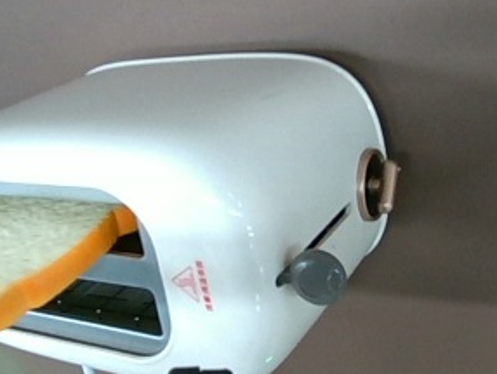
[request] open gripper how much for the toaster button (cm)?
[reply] About 2.3 cm
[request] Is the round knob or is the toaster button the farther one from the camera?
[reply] The round knob
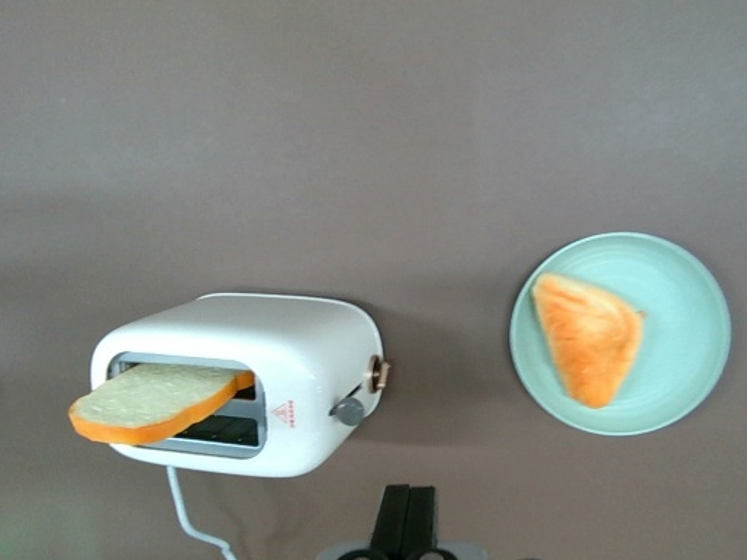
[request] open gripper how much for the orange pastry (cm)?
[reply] About 10.2 cm
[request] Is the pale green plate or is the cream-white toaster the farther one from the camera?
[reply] The pale green plate
